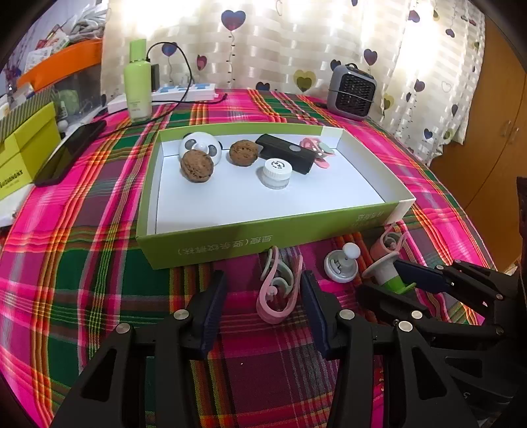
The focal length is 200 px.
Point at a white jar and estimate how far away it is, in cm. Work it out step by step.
Position in the image: (277, 171)
Endpoints: (262, 169), (289, 178)
Size in the image = √((289 - 262)² + (178 - 169)²) = 28 px
Real size ≈ 2.6 cm
Depth = focal length × real size / size in the image = 200 × 2.6 / 28 = 18.6 cm
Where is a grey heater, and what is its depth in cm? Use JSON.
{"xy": [352, 88], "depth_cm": 35.8}
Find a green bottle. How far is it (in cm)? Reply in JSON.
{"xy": [138, 76], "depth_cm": 21.4}
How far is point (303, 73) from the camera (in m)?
0.48
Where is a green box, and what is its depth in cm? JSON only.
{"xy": [229, 216], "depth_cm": 16.2}
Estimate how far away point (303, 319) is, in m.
0.12
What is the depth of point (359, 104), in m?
0.39
